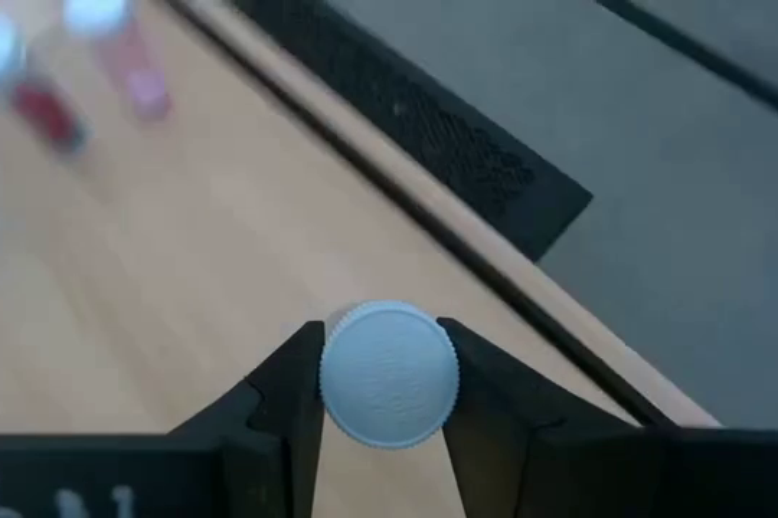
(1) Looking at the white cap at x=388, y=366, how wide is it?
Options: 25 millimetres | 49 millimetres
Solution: 25 millimetres
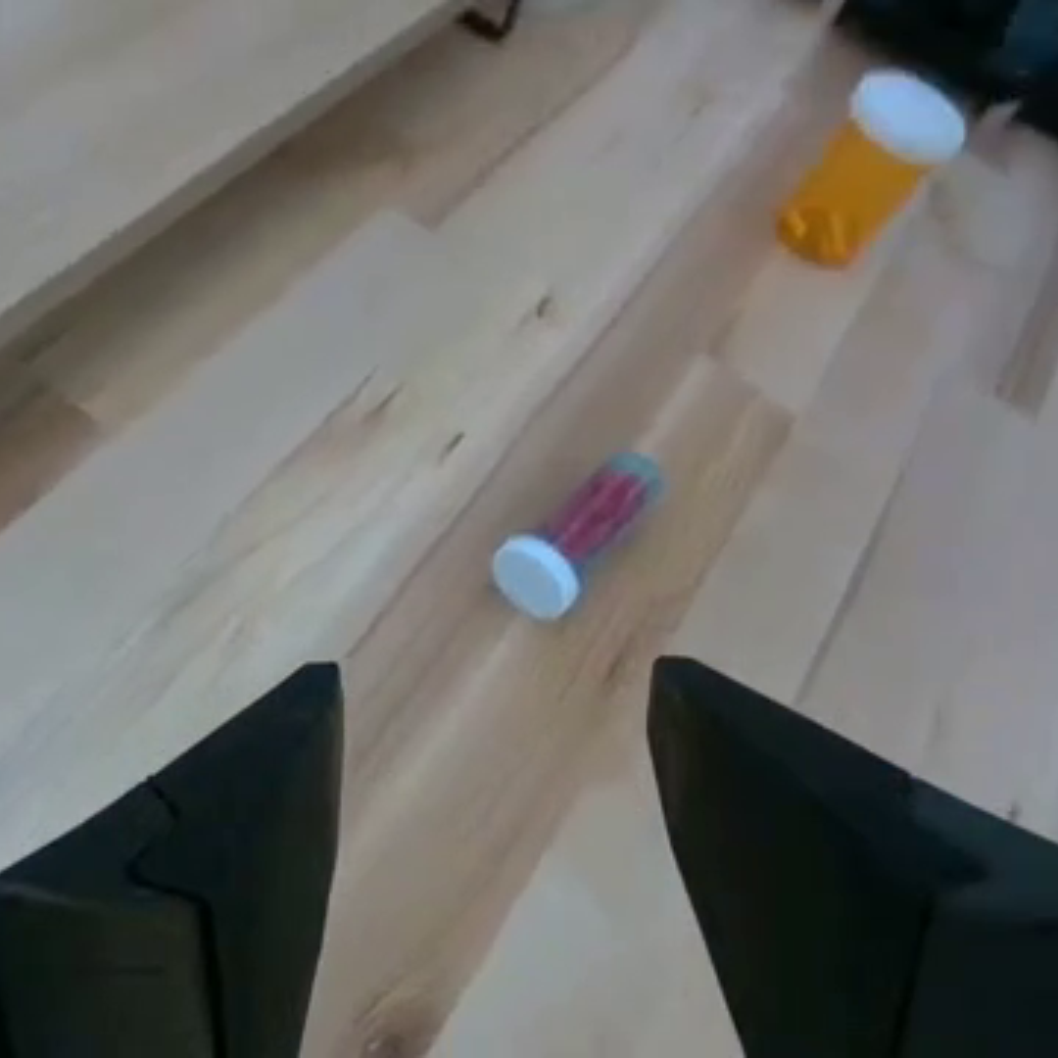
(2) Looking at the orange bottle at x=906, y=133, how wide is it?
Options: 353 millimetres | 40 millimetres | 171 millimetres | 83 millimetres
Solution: 40 millimetres
